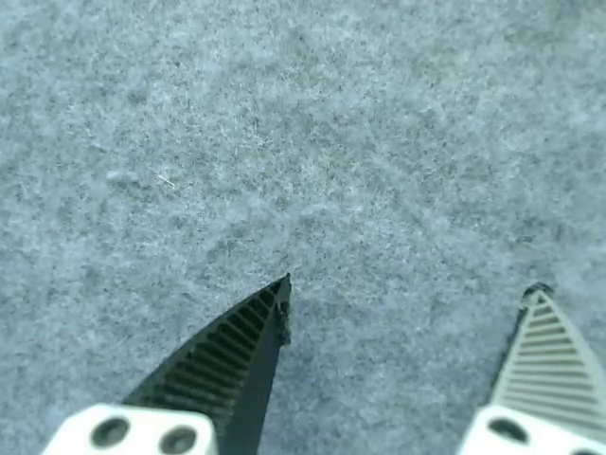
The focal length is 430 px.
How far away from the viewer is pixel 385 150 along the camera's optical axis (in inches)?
5.29

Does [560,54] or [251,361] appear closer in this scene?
[251,361]

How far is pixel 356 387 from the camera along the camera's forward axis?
132mm

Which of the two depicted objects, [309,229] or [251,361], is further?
[309,229]

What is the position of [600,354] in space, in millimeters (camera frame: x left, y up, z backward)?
(-88, -38, -126)

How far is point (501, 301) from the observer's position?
129 millimetres

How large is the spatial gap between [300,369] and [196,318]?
0.037 meters

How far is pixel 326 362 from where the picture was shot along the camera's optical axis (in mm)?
133

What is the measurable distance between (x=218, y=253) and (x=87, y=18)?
0.306 feet

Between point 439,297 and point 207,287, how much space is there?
0.239ft

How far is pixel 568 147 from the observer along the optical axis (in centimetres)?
12.9

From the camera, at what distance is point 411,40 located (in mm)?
135

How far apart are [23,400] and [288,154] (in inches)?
4.70

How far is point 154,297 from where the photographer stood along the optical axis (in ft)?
0.459

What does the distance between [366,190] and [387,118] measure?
0.023 meters

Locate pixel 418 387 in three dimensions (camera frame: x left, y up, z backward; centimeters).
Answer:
(-3.5, -4.8, -13.0)

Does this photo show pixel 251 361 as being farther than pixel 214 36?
No

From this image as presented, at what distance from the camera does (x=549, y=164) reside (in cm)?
12.9

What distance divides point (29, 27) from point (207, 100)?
71 mm

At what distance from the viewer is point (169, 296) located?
140mm

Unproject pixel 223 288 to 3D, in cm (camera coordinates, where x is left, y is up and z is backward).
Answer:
(2.5, -2.0, -13.8)
